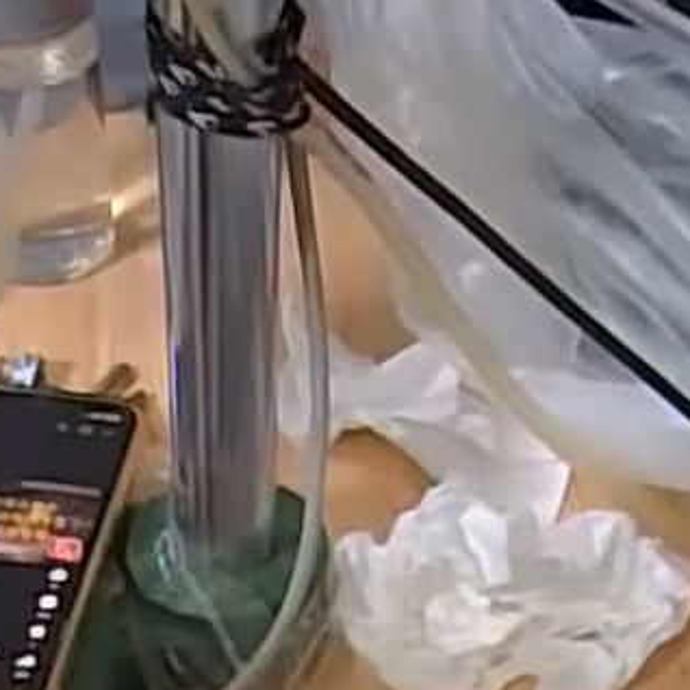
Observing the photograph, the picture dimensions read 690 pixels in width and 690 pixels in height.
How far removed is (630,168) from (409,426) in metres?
0.129

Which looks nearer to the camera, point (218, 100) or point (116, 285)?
point (218, 100)

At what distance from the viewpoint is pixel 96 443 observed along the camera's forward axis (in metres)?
0.486

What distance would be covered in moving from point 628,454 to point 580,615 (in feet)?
0.198

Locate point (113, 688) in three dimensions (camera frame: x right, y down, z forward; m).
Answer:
(-0.069, 0.103, 0.428)

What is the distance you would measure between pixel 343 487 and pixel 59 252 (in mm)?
190

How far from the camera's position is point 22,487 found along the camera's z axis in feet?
1.539

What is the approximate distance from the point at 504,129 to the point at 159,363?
0.186 meters

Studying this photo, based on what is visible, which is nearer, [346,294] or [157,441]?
[157,441]

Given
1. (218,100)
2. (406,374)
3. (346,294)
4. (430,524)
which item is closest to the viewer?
(218,100)

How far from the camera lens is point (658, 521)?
532 millimetres

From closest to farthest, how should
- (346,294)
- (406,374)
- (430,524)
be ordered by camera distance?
(430,524), (406,374), (346,294)

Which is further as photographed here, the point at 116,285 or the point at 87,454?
the point at 116,285

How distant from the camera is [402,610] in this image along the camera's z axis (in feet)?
1.574

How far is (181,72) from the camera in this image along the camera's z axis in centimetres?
34.7

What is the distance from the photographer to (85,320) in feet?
2.089

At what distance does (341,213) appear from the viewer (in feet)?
1.990

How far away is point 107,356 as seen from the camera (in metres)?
0.622

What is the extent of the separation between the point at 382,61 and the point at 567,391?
0.138 meters

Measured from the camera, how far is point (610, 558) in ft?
1.614

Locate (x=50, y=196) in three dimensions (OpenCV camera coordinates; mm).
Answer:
(-139, -70, 702)

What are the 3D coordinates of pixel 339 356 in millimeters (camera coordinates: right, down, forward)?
(-2, 5, 591)

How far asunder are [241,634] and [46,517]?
0.241 feet
